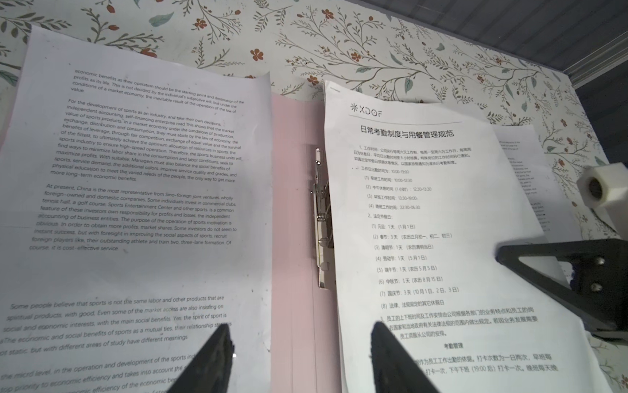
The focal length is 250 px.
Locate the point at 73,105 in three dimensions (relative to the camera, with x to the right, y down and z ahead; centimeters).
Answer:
(-21.3, -7.5, 20.5)

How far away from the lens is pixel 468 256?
26.8 cm

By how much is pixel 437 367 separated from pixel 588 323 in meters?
0.121

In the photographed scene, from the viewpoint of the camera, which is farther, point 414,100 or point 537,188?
point 537,188

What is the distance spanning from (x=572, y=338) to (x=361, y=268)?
210 mm

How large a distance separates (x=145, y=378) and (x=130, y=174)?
0.488ft

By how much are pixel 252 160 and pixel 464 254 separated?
23.9 cm

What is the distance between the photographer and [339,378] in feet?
0.702

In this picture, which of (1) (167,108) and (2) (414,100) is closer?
(1) (167,108)

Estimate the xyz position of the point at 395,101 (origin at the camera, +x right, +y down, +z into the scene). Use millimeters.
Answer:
(108, -119, 336)

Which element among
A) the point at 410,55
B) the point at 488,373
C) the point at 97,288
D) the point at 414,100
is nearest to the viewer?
the point at 97,288

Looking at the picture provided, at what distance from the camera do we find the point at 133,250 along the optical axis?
189 millimetres

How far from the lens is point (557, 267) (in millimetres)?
230

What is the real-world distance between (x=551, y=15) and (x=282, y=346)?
725mm

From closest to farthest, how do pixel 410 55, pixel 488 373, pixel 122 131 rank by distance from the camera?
pixel 122 131, pixel 488 373, pixel 410 55

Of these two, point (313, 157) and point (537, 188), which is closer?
point (313, 157)

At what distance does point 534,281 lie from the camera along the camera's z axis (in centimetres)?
22.3

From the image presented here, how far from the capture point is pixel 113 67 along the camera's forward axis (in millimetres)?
228

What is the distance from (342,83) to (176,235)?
26.6 centimetres

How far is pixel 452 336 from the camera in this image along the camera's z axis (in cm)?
24.0

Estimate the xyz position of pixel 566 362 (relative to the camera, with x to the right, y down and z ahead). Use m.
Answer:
(0.235, 0.145, 0.243)

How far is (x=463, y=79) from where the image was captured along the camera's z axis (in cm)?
44.1

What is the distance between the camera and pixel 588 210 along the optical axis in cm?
44.7
